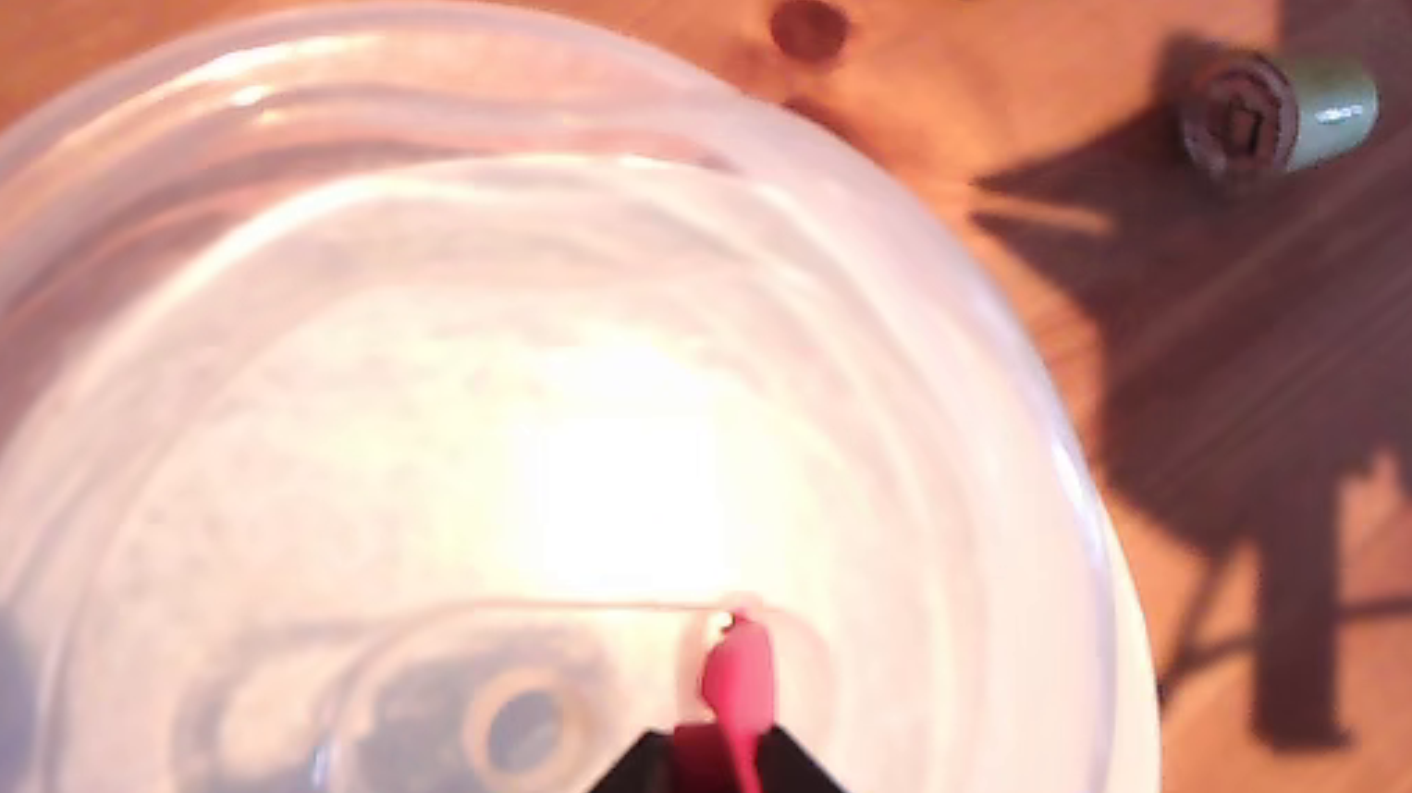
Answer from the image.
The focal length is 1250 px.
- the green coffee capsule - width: 2 cm
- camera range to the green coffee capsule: 24 cm
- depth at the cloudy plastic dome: 19 cm
